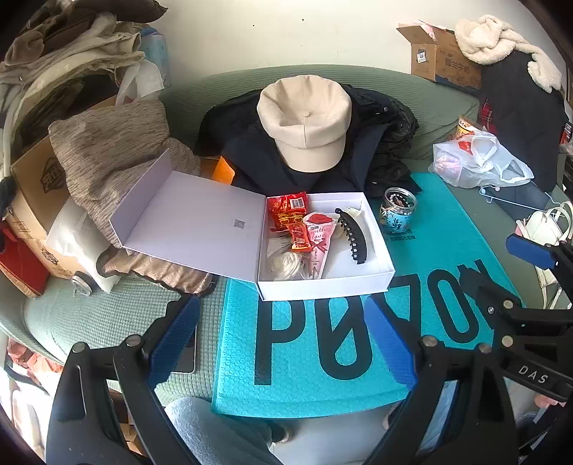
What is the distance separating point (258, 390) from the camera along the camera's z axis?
0.945 ft

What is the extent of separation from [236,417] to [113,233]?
0.435 metres

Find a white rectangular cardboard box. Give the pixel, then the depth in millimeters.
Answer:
(358,282), 369 millimeters

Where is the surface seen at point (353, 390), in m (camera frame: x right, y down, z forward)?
(0.113, 0.255, 0.273)

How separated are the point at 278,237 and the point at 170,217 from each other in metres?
0.242

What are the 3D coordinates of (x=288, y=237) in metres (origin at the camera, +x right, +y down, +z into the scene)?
(0.013, 0.014, 0.500)

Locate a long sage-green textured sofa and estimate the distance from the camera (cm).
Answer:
(411, 89), 61.9 cm

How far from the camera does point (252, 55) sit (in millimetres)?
666

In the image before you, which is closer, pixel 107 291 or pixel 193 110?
pixel 107 291

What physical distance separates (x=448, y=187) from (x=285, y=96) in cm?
62.9

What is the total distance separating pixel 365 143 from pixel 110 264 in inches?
26.70

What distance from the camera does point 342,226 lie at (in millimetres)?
494

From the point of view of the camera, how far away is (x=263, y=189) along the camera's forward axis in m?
0.538

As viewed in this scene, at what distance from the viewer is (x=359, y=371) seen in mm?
296

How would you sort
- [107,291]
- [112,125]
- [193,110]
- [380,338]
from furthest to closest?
[193,110] > [107,291] > [112,125] > [380,338]

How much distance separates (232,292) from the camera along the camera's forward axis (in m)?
0.428

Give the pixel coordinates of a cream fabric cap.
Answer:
(304,121)

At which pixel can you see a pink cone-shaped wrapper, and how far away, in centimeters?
(320,239), 47.2 centimeters

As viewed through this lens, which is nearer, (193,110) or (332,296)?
(332,296)

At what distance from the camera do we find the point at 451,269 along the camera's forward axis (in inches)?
16.01

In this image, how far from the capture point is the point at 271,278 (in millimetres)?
426
